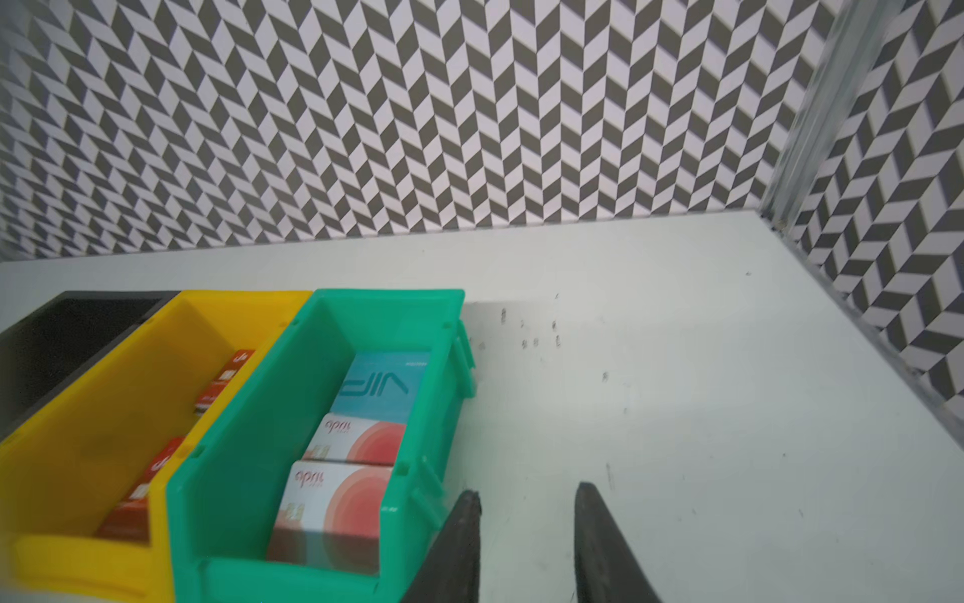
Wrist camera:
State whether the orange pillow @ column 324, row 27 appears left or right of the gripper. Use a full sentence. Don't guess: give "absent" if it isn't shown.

absent

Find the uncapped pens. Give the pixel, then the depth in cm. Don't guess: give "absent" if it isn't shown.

absent

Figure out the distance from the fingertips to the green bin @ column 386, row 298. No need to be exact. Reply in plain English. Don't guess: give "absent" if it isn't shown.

Distance from the fingertips to the green bin @ column 386, row 298: 18 centimeters.

